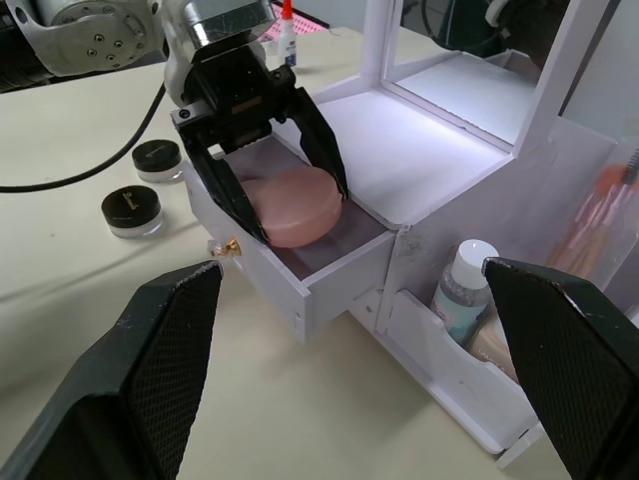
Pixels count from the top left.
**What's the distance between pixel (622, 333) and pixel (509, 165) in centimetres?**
22.2

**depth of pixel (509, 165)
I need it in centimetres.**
26.1

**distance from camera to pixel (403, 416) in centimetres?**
26.9

